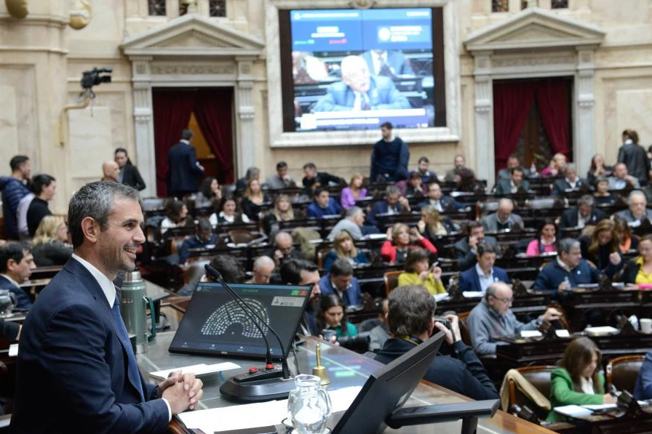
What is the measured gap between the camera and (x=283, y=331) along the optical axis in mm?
3302

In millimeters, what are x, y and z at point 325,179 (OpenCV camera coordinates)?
(-6, -587, 14611)

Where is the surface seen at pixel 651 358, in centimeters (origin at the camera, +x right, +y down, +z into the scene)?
(200, 87, 566)

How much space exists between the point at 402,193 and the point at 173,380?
10.7m

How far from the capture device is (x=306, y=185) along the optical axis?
47.1 feet

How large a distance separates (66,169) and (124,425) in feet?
32.3

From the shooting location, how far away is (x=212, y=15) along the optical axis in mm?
15666

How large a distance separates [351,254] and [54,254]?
121 inches

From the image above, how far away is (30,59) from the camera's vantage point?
11.2 metres

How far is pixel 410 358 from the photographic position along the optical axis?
225cm

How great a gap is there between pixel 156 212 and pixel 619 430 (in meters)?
8.50

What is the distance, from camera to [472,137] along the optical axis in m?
16.7

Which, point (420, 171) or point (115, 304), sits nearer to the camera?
point (115, 304)

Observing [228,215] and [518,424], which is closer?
[518,424]

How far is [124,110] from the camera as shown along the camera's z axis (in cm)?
1510

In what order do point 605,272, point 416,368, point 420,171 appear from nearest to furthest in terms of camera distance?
point 416,368 < point 605,272 < point 420,171

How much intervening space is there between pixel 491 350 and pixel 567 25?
36.1 feet

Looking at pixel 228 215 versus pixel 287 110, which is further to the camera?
pixel 287 110

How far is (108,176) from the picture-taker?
10964 millimetres

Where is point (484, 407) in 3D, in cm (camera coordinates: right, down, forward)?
(39, 46, 225)

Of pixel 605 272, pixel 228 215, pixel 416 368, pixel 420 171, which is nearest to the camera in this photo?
pixel 416 368

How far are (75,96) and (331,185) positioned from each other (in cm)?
433

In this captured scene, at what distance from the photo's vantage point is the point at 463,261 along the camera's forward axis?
9357 mm
